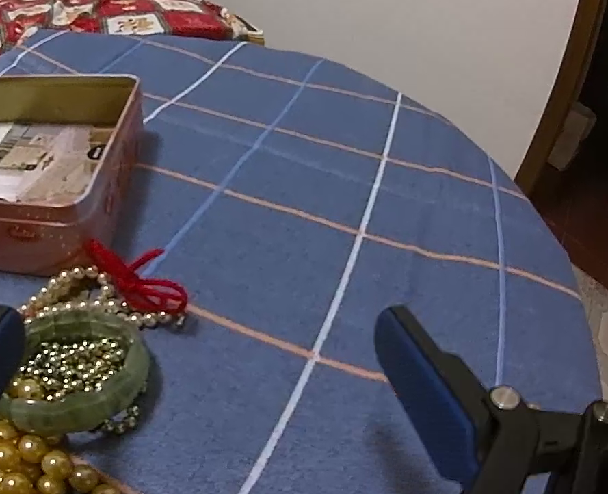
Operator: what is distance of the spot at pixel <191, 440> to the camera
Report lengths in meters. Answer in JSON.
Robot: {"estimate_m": 0.149}
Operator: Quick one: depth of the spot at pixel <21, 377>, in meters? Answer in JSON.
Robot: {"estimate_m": 0.133}
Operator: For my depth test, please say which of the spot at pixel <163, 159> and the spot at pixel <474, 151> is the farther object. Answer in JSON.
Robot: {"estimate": "spot at pixel <474, 151>"}
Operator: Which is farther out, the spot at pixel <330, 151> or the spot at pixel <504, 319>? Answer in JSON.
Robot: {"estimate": "spot at pixel <330, 151>"}
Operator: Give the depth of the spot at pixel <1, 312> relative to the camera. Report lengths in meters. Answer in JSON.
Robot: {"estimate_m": 0.084}
